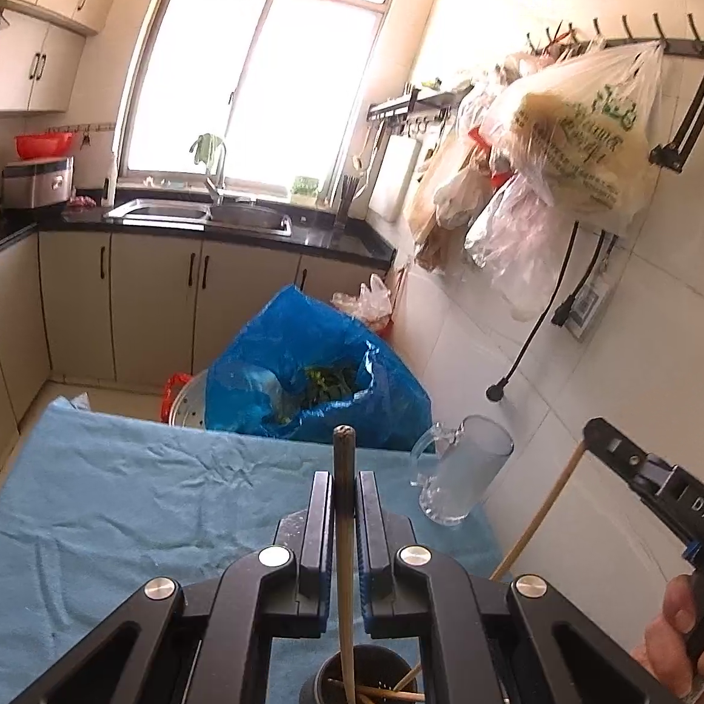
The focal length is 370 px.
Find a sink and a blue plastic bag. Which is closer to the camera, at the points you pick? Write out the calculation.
Sink: at (190, 214), depth ≈ 130.2 cm
Blue plastic bag: at (310, 368), depth ≈ 82.8 cm
Compare the depths: 82.8 < 130.2
Closer to the camera: blue plastic bag
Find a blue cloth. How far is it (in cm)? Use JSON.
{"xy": [105, 526], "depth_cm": 34.8}
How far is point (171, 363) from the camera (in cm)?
145.6
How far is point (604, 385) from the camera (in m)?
0.462
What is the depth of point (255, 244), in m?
1.244
